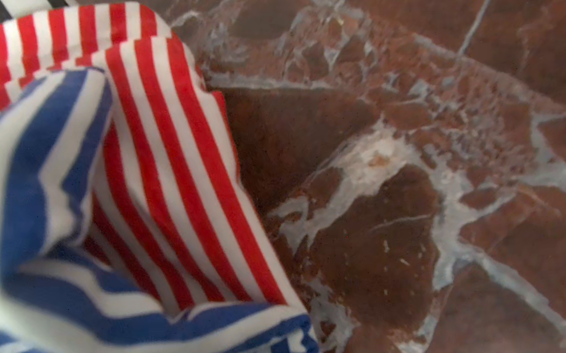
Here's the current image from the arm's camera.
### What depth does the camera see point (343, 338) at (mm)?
From the lens, point (343, 338) is about 118 mm away.

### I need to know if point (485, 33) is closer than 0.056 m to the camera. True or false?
False

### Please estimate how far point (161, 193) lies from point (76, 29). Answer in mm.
The actual distance between point (161, 193) and point (76, 29) is close to 58 mm.

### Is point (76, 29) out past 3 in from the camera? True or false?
True

